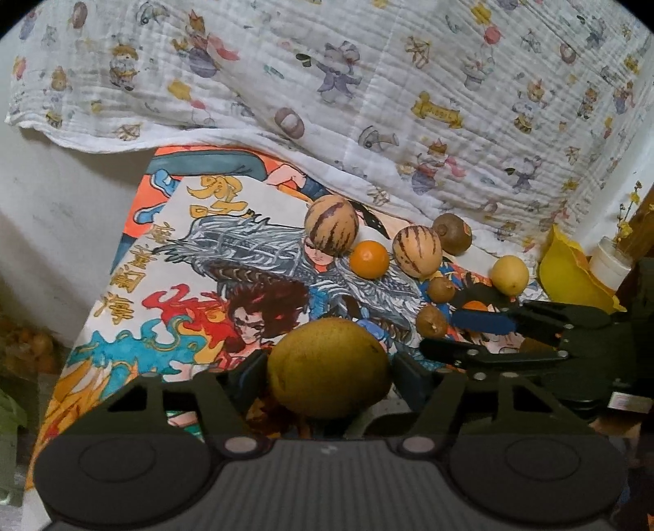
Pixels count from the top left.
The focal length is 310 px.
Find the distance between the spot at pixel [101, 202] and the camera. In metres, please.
Approximately 0.340 m.
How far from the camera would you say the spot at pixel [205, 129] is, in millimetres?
Approximately 277 mm.
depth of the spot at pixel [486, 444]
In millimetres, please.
Approximately 53 mm.
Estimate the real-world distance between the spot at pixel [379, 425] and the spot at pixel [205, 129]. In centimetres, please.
Approximately 32.0 cm.
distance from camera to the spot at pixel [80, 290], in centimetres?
Approximately 45.2 cm.
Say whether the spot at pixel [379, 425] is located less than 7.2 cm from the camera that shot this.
No.
